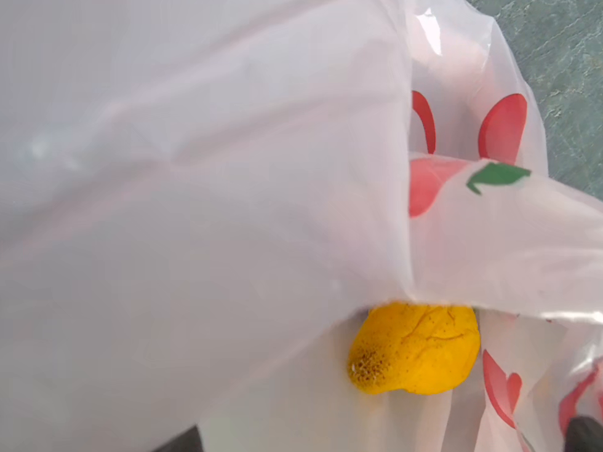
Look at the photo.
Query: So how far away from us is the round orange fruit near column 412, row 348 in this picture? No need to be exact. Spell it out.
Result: twenty-two centimetres
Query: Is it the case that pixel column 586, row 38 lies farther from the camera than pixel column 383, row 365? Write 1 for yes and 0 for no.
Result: 1
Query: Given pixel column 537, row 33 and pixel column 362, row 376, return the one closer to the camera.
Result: pixel column 362, row 376
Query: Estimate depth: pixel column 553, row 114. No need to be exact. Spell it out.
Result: thirty-three centimetres
